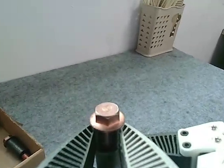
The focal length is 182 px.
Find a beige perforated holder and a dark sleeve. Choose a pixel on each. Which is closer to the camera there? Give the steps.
Beige perforated holder: at (159, 26), depth ≈ 60.8 cm
Dark sleeve: at (106, 147), depth ≈ 11.5 cm
Comparison: 11.5 < 60.8
Closer to the camera: dark sleeve
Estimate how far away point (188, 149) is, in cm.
12.0
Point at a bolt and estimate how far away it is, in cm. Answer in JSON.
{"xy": [107, 114], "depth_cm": 10.4}
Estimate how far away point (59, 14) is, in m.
0.449
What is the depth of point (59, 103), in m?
0.396
